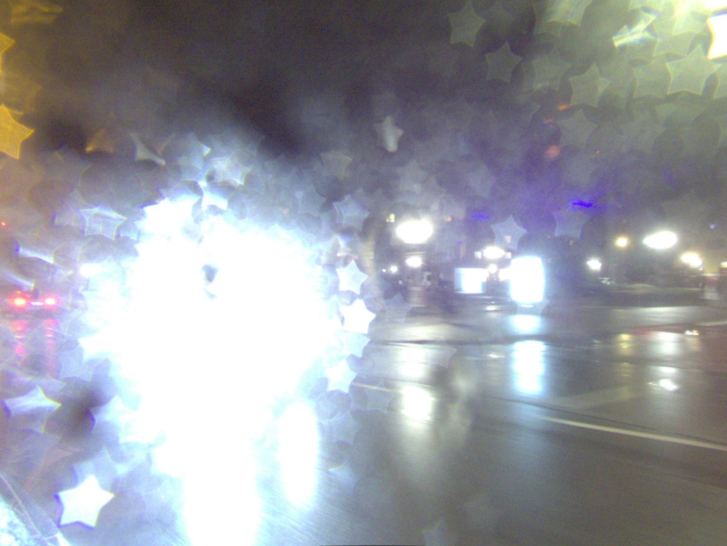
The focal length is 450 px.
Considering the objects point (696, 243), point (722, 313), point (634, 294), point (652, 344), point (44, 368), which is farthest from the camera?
point (696, 243)

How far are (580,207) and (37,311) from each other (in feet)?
175

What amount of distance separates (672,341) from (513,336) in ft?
13.1

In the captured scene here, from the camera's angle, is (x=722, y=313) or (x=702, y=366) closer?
(x=702, y=366)

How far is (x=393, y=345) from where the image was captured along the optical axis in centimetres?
1224

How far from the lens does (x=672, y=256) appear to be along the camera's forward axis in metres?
33.6

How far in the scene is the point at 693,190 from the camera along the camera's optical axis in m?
43.8

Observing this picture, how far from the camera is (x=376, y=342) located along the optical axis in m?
12.6

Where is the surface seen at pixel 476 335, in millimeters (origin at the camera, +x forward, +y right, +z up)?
(13288, 3342, -1774)

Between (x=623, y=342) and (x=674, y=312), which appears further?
(x=674, y=312)

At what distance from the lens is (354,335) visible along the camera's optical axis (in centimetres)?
1463

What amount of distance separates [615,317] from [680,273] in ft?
74.1

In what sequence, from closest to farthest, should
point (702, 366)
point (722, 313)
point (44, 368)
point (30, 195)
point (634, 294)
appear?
1. point (702, 366)
2. point (44, 368)
3. point (722, 313)
4. point (634, 294)
5. point (30, 195)

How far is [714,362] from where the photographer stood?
815cm

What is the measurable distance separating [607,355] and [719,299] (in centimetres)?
1717

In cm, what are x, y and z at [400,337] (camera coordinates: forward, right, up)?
(1333, 111, -185)

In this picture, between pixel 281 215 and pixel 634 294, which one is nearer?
pixel 634 294

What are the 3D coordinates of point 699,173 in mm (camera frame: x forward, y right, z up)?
(45796, 34654, 10007)

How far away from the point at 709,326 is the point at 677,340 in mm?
5606

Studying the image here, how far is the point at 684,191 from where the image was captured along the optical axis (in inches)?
1704

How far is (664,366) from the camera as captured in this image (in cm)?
792

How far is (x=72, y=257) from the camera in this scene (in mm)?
65468

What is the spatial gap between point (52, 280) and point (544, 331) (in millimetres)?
67722
